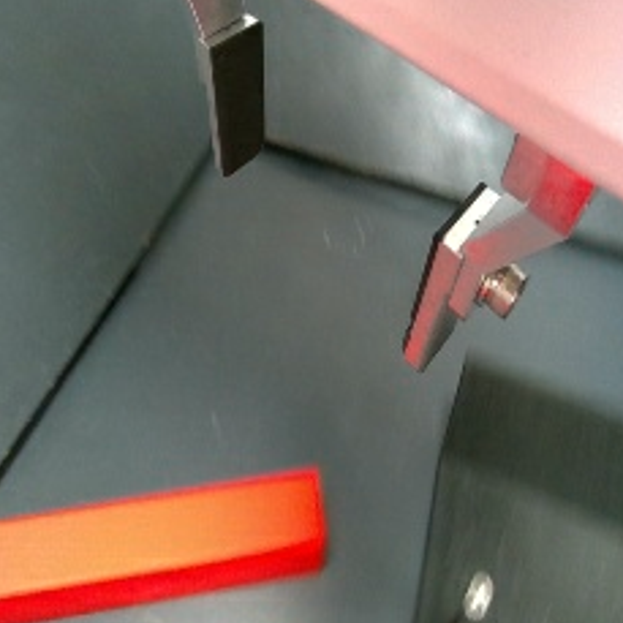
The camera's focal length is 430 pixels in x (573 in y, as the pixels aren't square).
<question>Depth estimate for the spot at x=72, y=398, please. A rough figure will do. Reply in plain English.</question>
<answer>From the look of it, the spot at x=72, y=398 is 0.23 m from the camera.</answer>
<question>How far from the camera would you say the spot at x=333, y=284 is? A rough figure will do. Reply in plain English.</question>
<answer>The distance between the camera and the spot at x=333, y=284 comes out to 0.28 m.</answer>
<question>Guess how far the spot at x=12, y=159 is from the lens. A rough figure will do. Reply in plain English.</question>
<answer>Looking through the camera, the spot at x=12, y=159 is about 0.23 m away.</answer>
